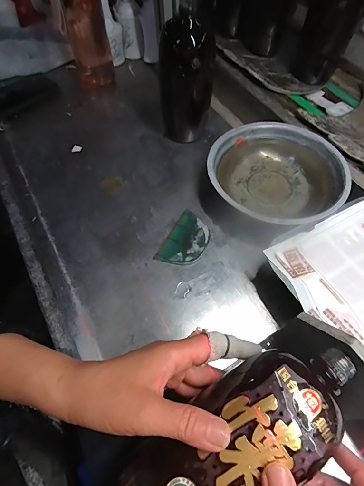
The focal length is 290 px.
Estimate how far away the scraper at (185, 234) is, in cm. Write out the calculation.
Endpoints: (192, 213), (159, 261)
Real size ≈ 8.6 cm
Apparent size = √((192 - 159)² + (261 - 213)²) = 58 px
Depth = focal length · real size / apparent size = 290 · 8.6 / 58 = 43.0 cm
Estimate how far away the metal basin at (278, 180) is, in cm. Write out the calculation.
Endpoints: (207, 173), (350, 173)
Real size ≈ 22.6 cm
Apparent size = 350 - 207 = 143 px
Depth = focal length · real size / apparent size = 290 · 22.6 / 143 = 45.8 cm
